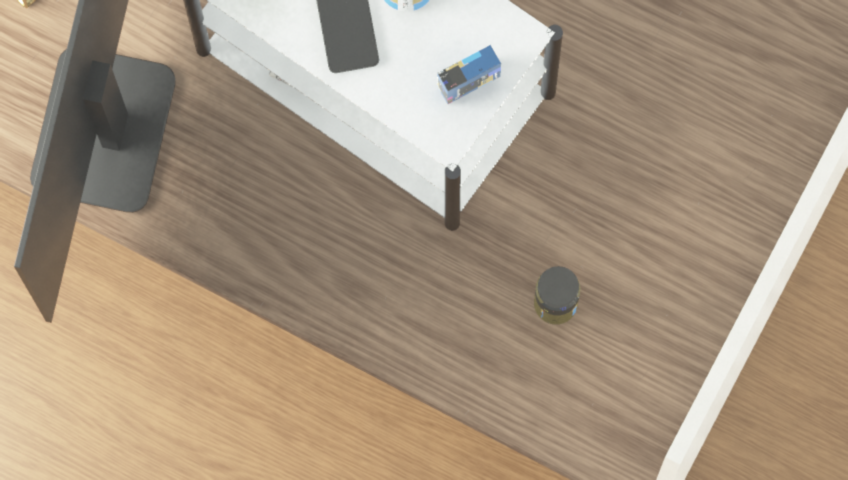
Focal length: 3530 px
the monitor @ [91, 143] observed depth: 487 centimeters
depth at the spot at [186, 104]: 499 centimeters
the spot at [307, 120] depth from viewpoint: 498 centimeters
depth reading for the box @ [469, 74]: 460 centimeters
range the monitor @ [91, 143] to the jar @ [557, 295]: 68 centimeters
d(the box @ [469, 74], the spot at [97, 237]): 137 centimeters
